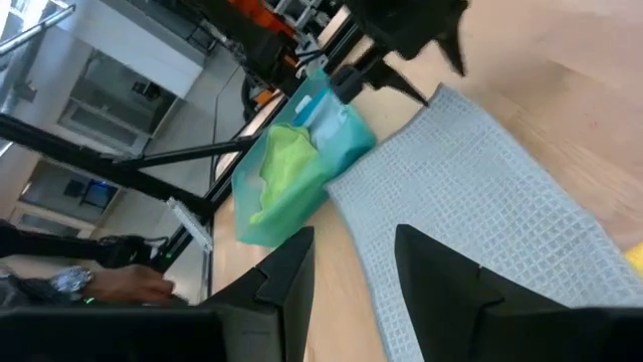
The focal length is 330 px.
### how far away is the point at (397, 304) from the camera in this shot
12.3 inches

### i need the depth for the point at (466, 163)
12.7 inches

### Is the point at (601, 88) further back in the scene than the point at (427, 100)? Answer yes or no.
No

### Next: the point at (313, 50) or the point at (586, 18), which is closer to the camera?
The point at (586, 18)

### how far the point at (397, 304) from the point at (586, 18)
12.4 inches

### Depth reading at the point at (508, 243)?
10.3 inches

